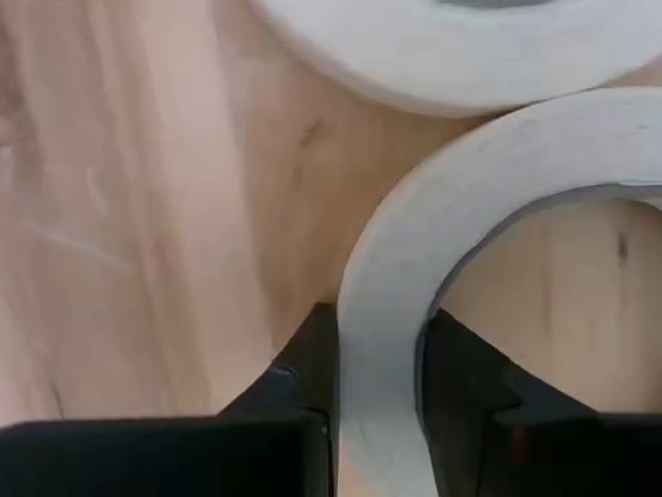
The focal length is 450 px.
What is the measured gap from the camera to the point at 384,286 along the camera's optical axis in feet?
0.28

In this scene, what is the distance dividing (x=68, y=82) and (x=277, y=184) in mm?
46

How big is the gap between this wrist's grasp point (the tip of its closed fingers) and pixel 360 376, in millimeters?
22

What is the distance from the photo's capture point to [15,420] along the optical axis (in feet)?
0.34

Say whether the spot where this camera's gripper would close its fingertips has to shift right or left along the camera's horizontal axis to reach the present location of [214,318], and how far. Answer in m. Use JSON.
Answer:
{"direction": "left", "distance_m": 0.037}

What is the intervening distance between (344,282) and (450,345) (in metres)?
0.02

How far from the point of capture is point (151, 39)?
3.43 inches

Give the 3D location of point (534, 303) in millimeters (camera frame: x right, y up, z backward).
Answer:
(45, -12, -97)

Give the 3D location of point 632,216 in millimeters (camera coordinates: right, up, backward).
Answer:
(63, 7, -92)

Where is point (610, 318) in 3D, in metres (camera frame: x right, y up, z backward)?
(0.062, -0.015, -0.097)

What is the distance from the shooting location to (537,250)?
9.4 cm

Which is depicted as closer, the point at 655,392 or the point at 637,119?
the point at 637,119

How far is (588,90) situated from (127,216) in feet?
0.30

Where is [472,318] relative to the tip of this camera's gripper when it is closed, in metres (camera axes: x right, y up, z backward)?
(0.020, 0.005, 0.011)

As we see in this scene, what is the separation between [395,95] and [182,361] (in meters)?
0.07

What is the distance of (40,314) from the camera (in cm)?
9.9

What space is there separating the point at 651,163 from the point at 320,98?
61 mm

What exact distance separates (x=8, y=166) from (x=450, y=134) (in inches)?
3.58

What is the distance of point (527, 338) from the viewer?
0.323ft

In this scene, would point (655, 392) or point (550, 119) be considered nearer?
point (550, 119)

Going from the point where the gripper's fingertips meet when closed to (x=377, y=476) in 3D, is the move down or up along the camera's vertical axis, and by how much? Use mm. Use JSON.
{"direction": "down", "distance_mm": 28}

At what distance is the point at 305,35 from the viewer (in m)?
0.08

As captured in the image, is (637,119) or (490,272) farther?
(490,272)

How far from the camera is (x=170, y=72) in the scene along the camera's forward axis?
88 millimetres

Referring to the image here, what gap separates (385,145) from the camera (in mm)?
90
